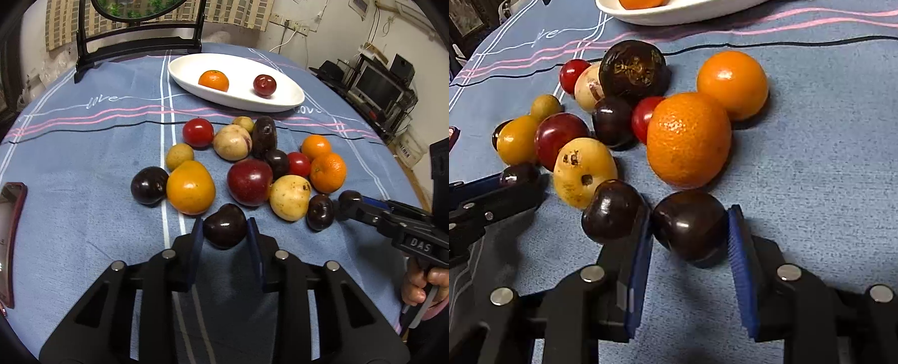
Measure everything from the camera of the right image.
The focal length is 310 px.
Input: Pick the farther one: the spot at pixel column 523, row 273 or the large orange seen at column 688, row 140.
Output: the spot at pixel column 523, row 273
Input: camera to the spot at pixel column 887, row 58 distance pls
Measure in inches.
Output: 5.3 in
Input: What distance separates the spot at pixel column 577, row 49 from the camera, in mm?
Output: 294 mm
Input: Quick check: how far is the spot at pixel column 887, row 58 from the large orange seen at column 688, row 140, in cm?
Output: 12.7 cm
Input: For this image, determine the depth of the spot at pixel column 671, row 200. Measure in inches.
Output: 4.9 in
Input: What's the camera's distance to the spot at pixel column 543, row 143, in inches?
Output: 7.2 in
